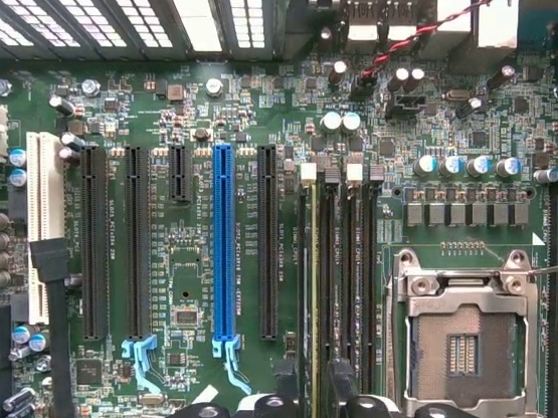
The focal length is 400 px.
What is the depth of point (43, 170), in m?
0.175
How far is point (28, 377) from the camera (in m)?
0.191
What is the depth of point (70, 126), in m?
0.186
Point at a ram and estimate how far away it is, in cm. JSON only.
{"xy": [315, 277], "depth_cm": 18.9}
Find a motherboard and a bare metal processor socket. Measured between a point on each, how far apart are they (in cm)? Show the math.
Motherboard: pixel (188, 297), depth ≈ 19.3 cm
Bare metal processor socket: pixel (463, 351), depth ≈ 19.4 cm
Gap across the image ≈ 13.8 cm
Depth gap = 19.4 − 19.3 = 0.1 cm
Straight-line distance = √(gap across the image² + depth gap²) = √(13.8² + 0.1²) = 13.8 cm
